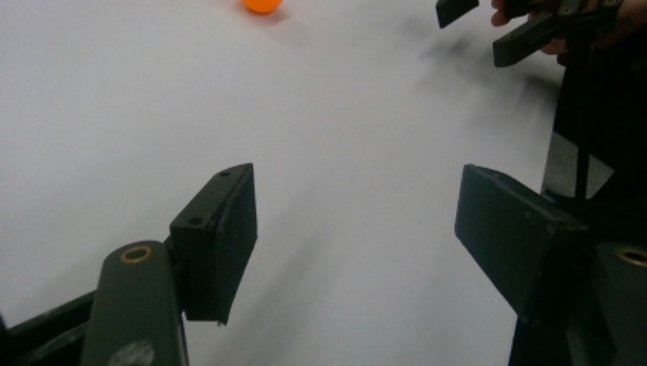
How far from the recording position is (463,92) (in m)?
0.289

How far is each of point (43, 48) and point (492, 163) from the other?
0.991 feet

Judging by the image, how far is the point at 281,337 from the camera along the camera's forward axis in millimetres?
140

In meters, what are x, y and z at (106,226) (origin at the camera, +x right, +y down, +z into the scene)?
(-0.098, 0.019, 0.148)

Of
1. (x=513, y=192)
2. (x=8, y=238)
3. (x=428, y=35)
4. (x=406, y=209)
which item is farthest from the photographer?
(x=428, y=35)

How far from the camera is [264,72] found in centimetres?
23.6

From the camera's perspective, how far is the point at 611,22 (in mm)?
218

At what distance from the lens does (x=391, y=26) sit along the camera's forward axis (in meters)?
0.325

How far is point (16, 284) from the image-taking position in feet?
0.419

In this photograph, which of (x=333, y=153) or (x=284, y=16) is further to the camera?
(x=284, y=16)

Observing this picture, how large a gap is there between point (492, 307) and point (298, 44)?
0.228 metres

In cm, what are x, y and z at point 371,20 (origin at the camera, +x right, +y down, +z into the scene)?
(4.7, -15.9, 32.2)

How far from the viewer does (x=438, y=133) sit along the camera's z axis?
0.247m

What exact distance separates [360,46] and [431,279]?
209 mm

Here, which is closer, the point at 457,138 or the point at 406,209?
the point at 406,209

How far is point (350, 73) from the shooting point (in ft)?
0.860

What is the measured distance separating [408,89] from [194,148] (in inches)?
6.90
